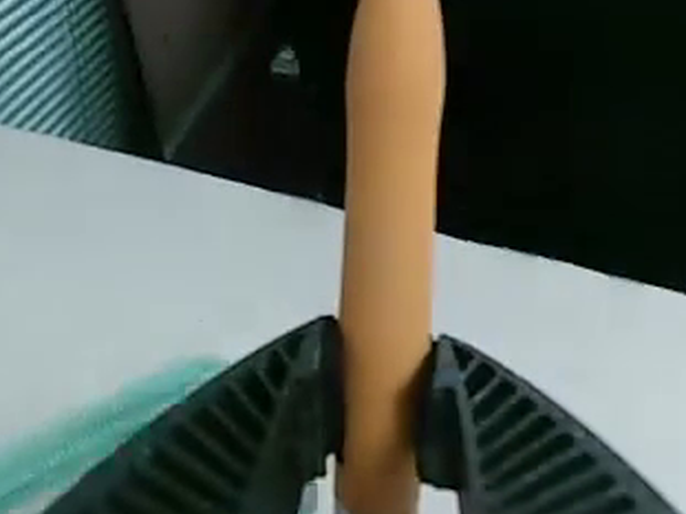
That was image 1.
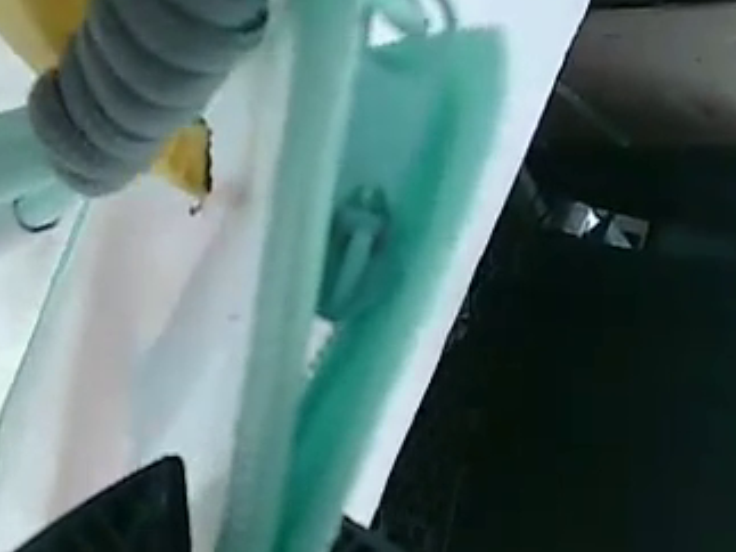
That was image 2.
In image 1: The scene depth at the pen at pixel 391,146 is 12.8 cm.
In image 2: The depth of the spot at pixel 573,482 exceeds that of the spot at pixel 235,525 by 66.0 cm.
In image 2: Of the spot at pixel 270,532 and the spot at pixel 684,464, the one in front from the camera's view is the spot at pixel 270,532.
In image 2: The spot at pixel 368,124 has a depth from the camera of 12.5 cm.
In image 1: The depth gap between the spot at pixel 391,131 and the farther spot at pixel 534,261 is 46.3 cm.
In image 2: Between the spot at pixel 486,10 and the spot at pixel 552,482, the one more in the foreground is the spot at pixel 486,10.
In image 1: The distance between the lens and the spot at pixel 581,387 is 51.8 cm.
